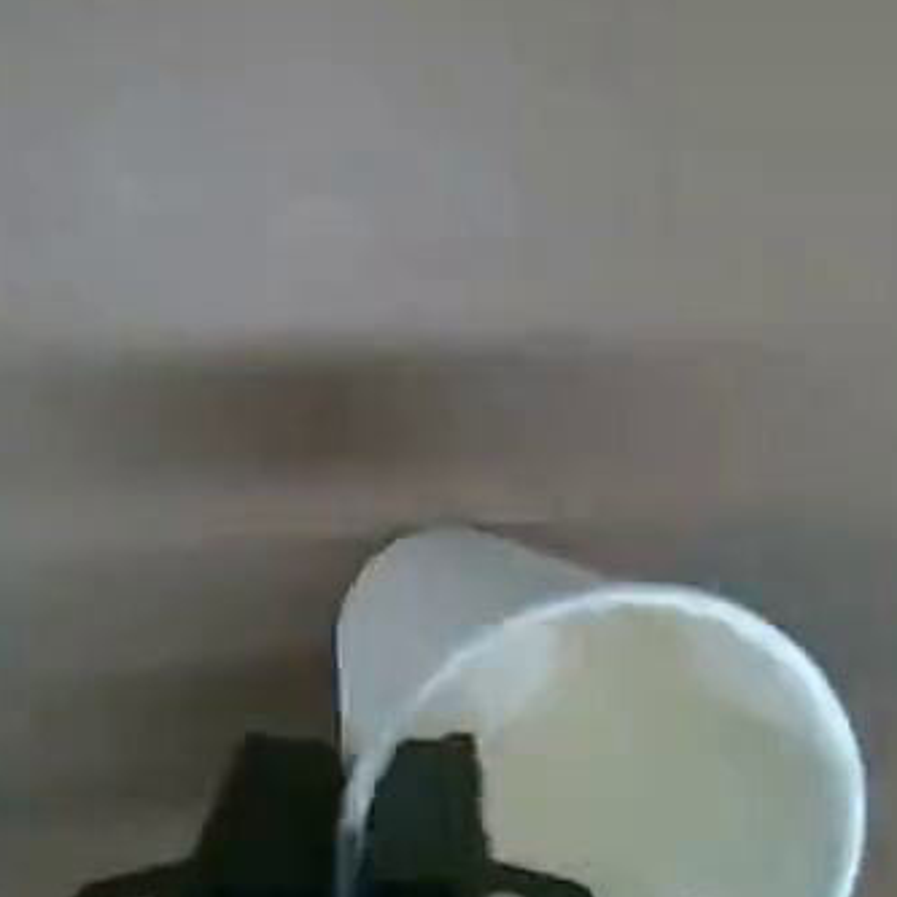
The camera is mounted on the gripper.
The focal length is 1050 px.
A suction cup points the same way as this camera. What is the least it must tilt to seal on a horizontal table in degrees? roughly 11°
